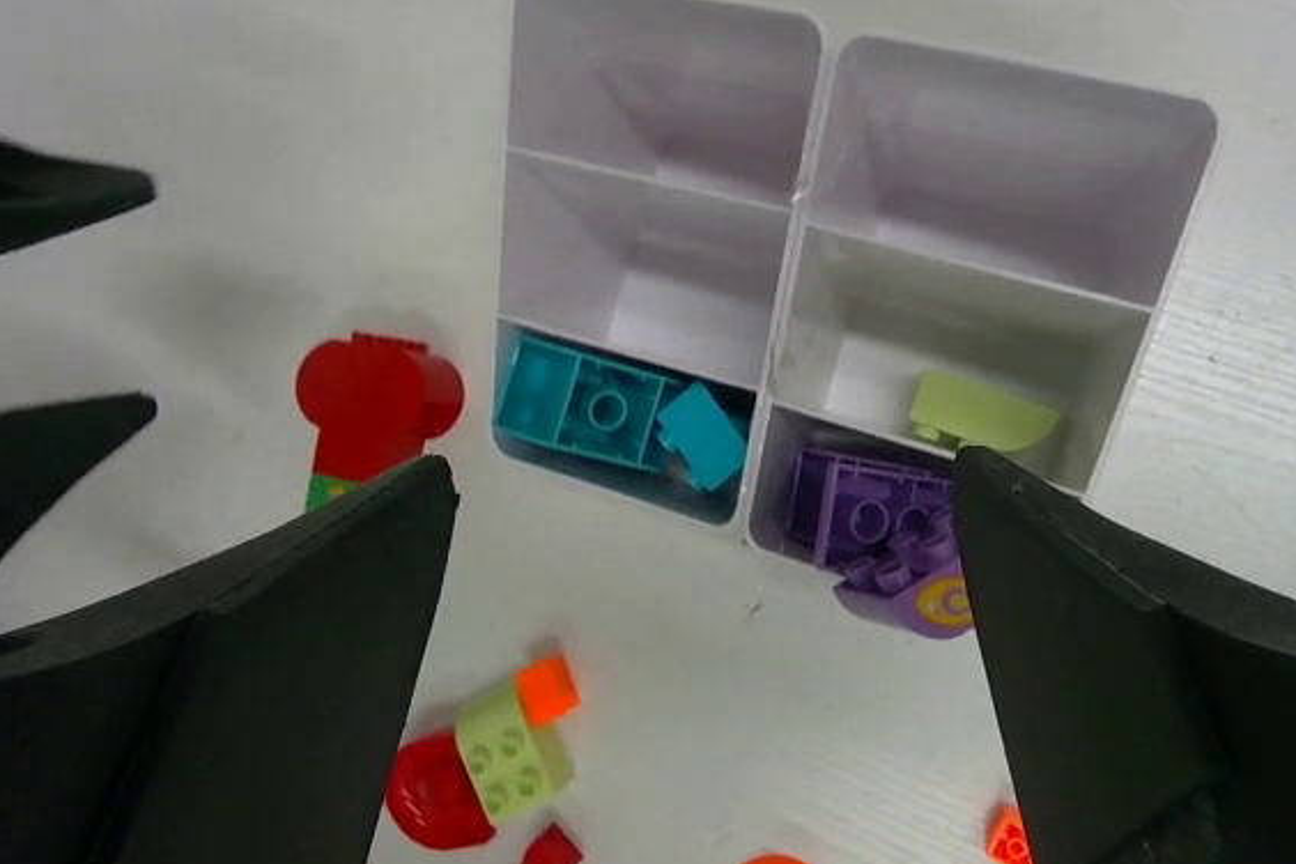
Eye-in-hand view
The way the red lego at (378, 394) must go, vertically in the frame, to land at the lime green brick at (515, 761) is down.
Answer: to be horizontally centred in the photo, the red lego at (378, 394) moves right.
